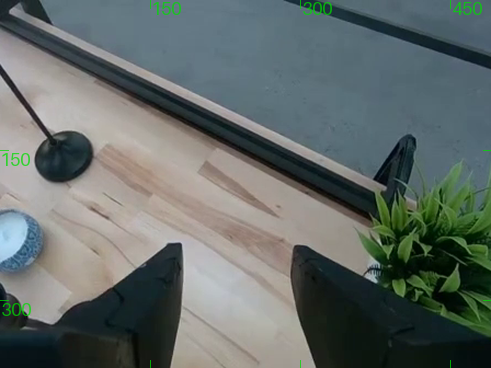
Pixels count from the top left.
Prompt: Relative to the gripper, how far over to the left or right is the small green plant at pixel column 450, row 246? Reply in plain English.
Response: Close to 14cm right.

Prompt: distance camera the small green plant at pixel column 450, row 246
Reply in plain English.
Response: 21cm from the camera.

